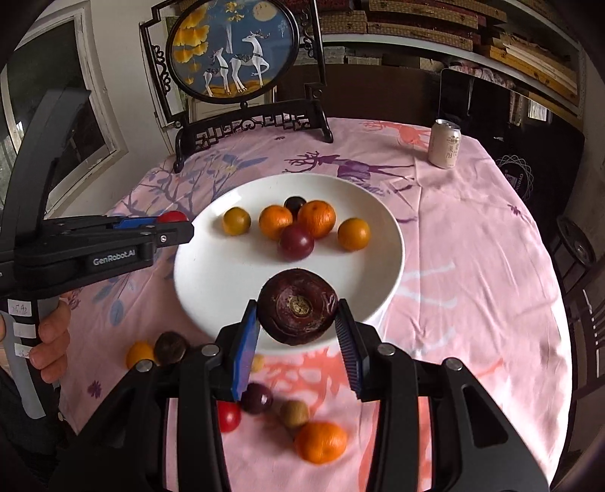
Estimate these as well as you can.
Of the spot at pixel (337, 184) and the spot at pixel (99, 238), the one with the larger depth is the spot at pixel (337, 184).
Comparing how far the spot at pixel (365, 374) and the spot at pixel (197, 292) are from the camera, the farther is the spot at pixel (197, 292).
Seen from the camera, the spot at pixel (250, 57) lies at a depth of 39 cm.
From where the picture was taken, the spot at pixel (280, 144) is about 50 cm away.
